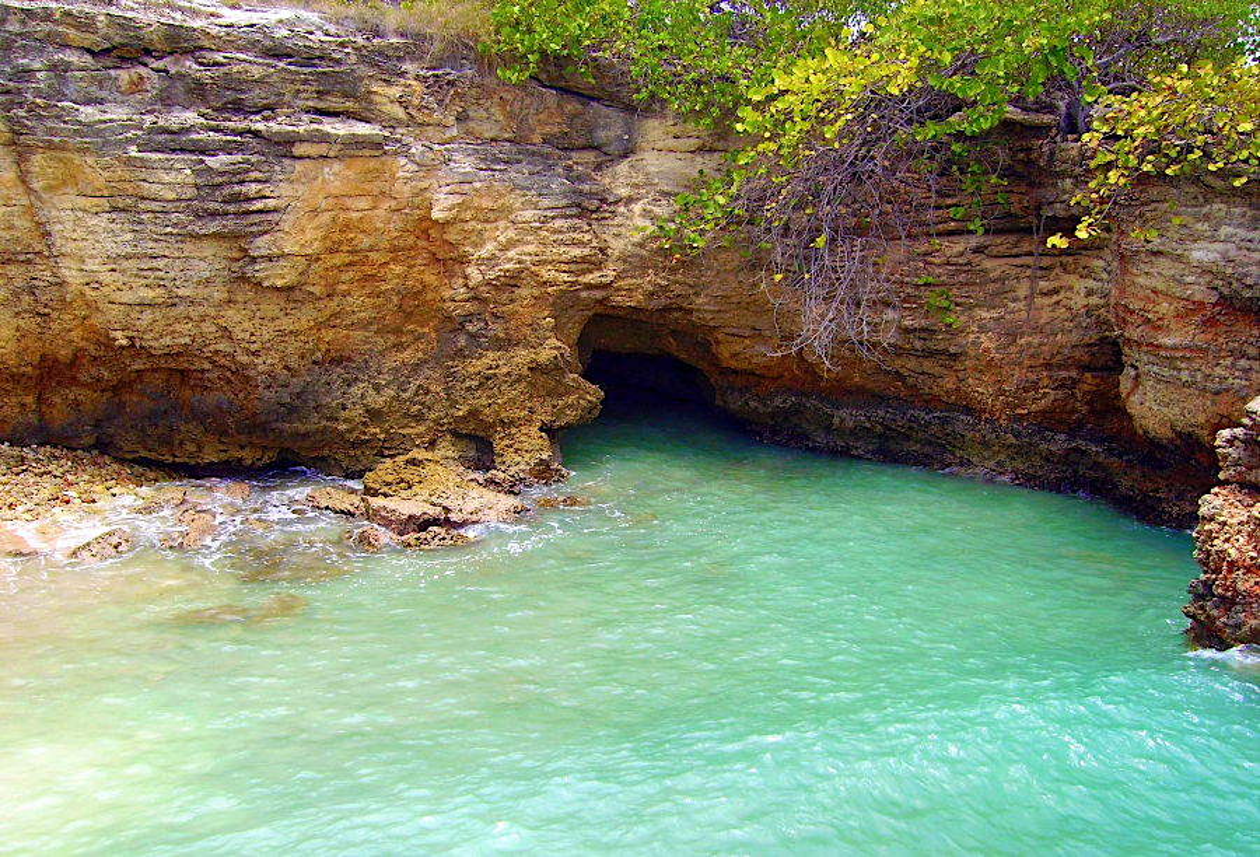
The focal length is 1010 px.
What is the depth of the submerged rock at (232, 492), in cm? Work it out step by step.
Opposite edges: (214, 489), (249, 497)
Physical size ≈ 28.6 cm
Size in the image = √((249 - 214)² + (497 - 489)²) = 36 px
Depth = focal length · physical size / size in the image = 1010 · 28.6 / 36 = 802.4 cm
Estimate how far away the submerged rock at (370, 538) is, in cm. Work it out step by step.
Opposite edges: (348, 537), (392, 537)
Physical size ≈ 30.8 cm
Size in the image = 392 - 348 = 44 px
Depth = focal length · physical size / size in the image = 1010 · 30.8 / 44 = 707.0 cm
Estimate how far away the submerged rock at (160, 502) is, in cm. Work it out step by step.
Opposite edges: (134, 509), (186, 492)
Physical size ≈ 41.2 cm
Size in the image = √((186 - 134)² + (509 - 492)²) = 55 px
Depth = focal length · physical size / size in the image = 1010 · 41.2 / 55 = 756.6 cm
